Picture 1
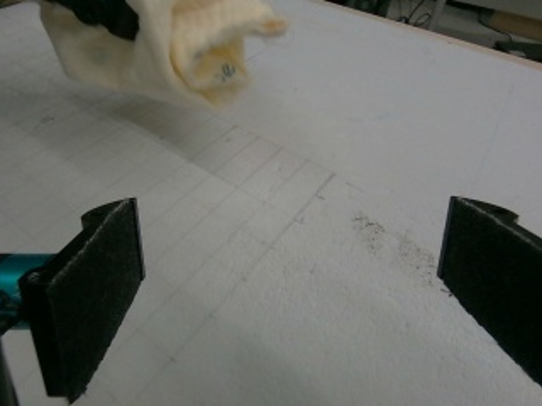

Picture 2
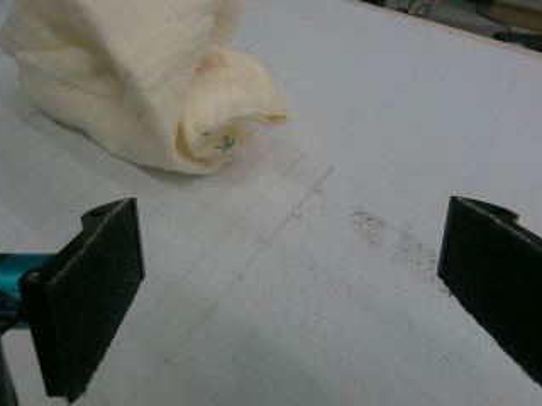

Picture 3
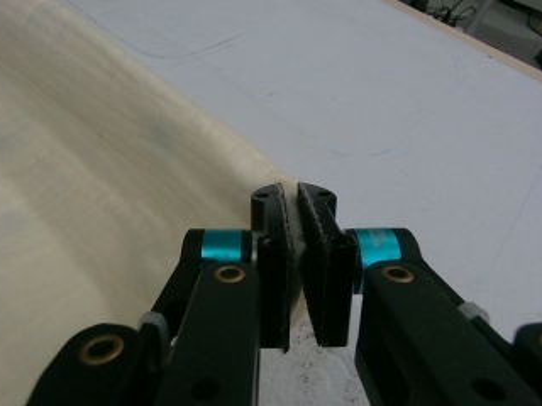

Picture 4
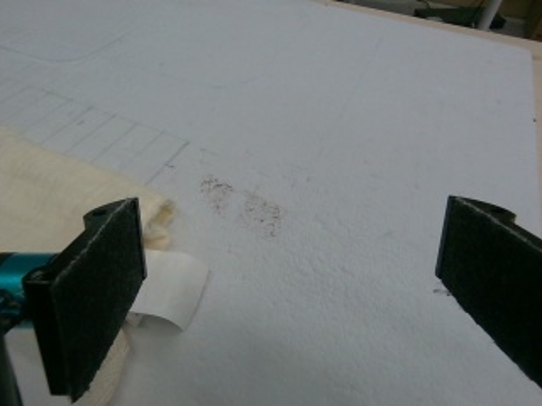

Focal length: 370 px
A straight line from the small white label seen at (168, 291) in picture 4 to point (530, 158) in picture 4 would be 224 mm long.
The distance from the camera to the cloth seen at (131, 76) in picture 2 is 171 mm.
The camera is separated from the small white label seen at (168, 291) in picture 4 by 153 mm.
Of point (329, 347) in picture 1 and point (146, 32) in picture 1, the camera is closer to point (329, 347) in picture 1.
